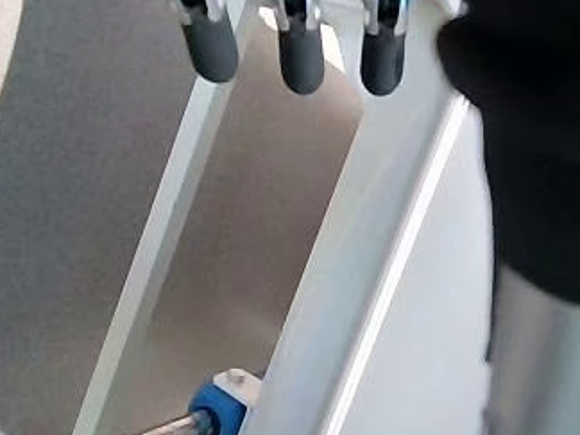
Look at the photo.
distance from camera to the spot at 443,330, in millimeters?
Around 263 mm.
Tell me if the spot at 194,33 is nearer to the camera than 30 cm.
Yes.
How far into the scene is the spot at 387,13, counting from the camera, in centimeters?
It's 17.3 cm away.
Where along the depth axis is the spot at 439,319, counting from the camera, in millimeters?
Approximately 265 mm.
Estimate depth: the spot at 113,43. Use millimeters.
The depth is 713 mm.
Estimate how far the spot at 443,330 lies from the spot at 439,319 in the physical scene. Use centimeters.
That's roughly 0.6 cm.
